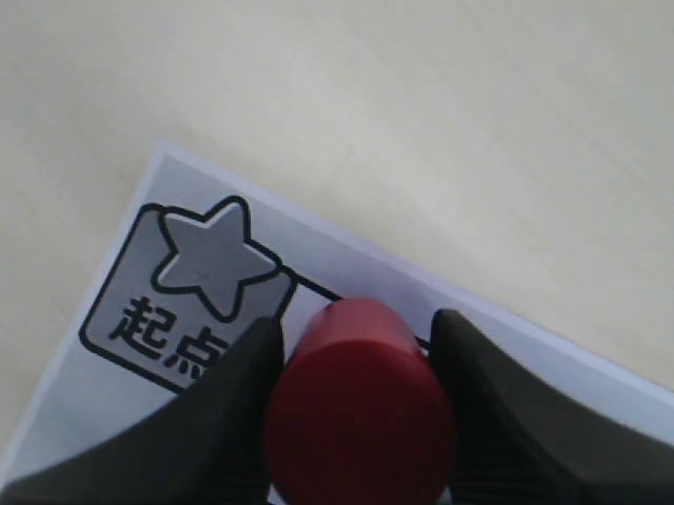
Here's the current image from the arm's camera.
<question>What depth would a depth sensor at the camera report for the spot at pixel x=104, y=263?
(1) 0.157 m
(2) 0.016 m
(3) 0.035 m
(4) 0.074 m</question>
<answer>1</answer>
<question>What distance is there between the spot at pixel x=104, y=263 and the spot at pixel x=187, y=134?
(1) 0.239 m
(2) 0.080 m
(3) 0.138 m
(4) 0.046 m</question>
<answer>4</answer>
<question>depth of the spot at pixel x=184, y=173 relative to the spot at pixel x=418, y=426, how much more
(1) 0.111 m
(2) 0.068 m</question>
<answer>2</answer>
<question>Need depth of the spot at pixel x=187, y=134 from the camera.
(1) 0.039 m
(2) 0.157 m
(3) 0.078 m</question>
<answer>2</answer>
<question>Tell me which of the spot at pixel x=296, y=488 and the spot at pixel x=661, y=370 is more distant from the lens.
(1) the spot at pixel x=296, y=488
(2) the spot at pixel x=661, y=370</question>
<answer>2</answer>
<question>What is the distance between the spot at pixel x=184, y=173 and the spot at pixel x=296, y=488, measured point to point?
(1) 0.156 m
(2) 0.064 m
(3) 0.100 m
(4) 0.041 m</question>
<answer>3</answer>
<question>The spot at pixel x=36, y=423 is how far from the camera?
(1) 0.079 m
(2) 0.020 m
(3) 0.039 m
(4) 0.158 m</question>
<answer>4</answer>
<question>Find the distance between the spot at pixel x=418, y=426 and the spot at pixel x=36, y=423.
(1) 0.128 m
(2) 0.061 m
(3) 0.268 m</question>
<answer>1</answer>
